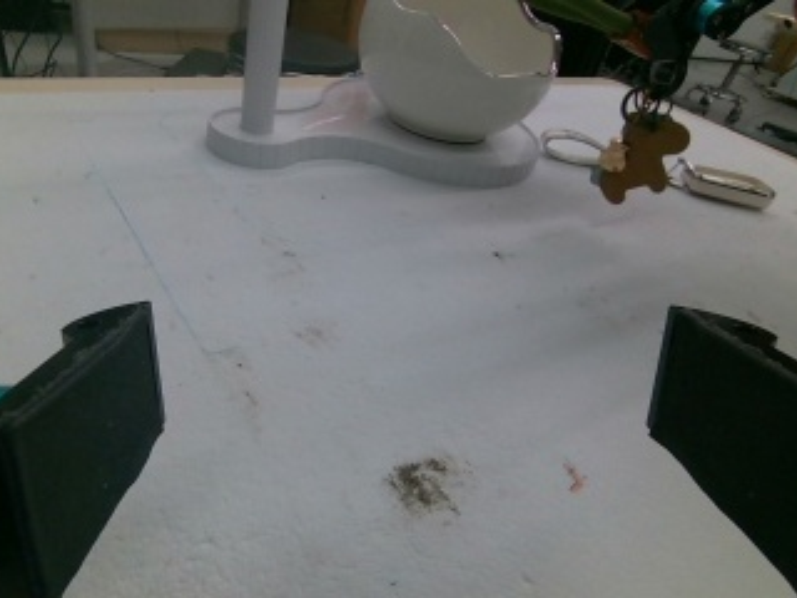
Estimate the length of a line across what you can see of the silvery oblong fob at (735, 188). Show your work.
Real size ≈ 7.1 cm
Edges: (679, 173), (772, 199)
Size in pixels = √((772 − 679)² + (199 − 173)²) = 97 px
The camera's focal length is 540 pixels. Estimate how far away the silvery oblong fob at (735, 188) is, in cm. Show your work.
Depth = focal length × real size / size in pixels = 540 × 7.1 / 97 = 39.5 cm
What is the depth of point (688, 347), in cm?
8.2
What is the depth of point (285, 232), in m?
0.269
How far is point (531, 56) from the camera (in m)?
0.377
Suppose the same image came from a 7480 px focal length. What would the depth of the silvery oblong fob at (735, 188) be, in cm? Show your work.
Depth = focal length × real size / size in pixels = 7480 × 7.1 / 97 = 547.5 cm
